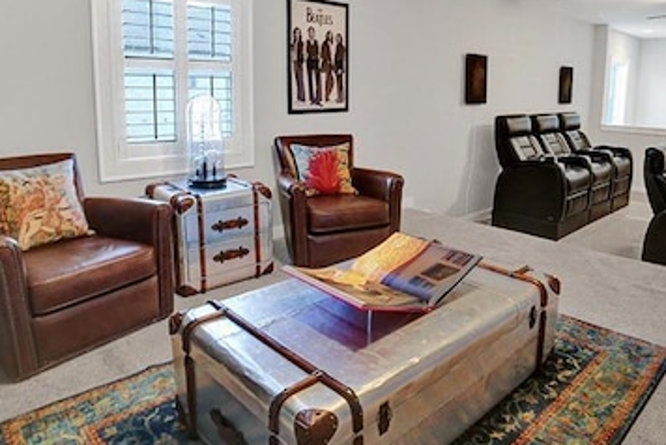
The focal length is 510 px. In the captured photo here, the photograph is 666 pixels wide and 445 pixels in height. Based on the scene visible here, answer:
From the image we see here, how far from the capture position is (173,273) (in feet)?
9.33

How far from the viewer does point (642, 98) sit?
906 centimetres

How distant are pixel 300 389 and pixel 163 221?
1569 millimetres

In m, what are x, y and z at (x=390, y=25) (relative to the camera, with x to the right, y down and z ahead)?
(0.53, -1.81, 4.47)

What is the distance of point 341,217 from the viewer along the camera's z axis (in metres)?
3.40

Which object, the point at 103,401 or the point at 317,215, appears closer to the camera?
the point at 103,401

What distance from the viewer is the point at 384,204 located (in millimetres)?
3592

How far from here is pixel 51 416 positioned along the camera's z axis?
6.98 ft

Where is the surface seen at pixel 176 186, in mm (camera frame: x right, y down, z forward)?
(-946, -252, 3369)

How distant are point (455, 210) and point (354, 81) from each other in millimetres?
2083

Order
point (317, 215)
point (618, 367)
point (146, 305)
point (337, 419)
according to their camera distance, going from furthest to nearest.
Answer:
point (317, 215), point (146, 305), point (618, 367), point (337, 419)

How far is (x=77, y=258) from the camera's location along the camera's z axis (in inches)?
99.7

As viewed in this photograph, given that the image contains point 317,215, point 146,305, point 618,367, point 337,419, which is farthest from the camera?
point 317,215

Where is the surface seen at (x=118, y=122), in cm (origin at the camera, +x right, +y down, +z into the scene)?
(-128, -64, 330)

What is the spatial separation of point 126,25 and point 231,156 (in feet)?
3.49

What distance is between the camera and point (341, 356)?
5.27 ft

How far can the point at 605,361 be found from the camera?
224 cm

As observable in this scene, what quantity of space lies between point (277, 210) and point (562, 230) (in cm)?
285

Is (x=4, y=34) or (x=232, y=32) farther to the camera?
(x=232, y=32)

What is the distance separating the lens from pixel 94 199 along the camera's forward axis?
9.72 ft

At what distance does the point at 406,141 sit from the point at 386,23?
3.74 ft

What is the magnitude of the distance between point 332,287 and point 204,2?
2482 mm

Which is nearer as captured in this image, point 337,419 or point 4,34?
point 337,419
